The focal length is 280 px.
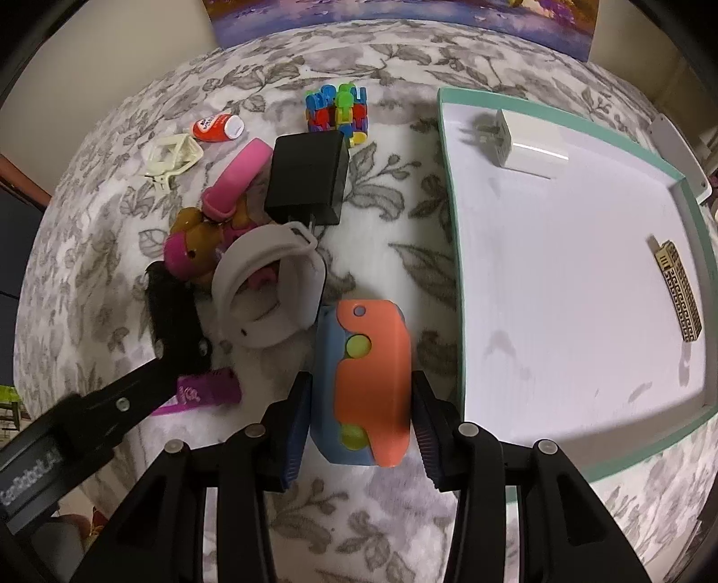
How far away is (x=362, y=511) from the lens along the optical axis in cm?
11.4

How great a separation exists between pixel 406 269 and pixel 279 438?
10.0 centimetres

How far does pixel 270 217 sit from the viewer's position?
0.136m

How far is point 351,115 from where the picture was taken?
131 millimetres

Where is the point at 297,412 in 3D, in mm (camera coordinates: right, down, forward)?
(-21, 36, 89)

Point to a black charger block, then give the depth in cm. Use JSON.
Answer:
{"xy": [310, 180], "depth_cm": 12.9}

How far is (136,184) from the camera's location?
19.5 cm

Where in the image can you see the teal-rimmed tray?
(454, 187)

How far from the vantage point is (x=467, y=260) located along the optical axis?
0.437 ft

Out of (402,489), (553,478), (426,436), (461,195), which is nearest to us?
(553,478)

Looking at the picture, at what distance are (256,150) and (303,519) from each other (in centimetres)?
20.1

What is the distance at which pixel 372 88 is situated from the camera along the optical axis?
0.167 metres

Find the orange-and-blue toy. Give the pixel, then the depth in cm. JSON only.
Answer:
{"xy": [361, 381], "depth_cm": 10.4}

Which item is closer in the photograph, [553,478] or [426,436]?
[553,478]

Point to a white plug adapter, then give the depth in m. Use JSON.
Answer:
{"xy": [532, 150], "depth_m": 0.117}

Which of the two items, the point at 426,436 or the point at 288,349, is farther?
the point at 288,349

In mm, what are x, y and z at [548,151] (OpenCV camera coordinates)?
(113, -93, 115)

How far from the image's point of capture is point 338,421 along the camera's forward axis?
101mm

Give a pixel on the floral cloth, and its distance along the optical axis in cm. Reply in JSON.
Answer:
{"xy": [382, 180], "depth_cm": 15.2}

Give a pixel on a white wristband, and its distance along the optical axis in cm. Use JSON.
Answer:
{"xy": [269, 292], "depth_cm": 14.6}

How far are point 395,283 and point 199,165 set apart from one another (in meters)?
0.191

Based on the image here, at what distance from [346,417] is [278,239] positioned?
7.5cm

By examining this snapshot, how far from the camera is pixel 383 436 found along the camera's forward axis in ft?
0.321
